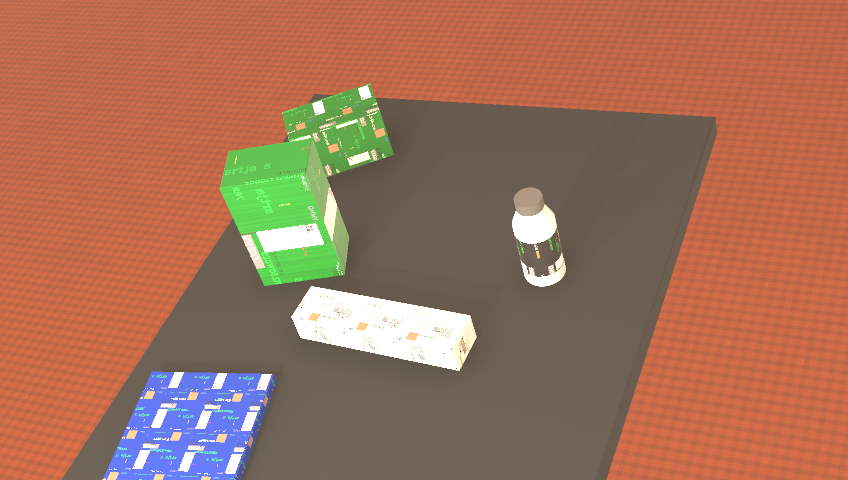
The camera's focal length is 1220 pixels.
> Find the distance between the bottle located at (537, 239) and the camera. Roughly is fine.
around 1.3m
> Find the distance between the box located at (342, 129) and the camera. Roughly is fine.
around 1.5m
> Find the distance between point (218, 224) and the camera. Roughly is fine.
around 2.6m
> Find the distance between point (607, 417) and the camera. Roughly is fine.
around 1.2m
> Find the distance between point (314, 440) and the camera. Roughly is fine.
around 1.2m
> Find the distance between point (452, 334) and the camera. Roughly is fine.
around 1.2m
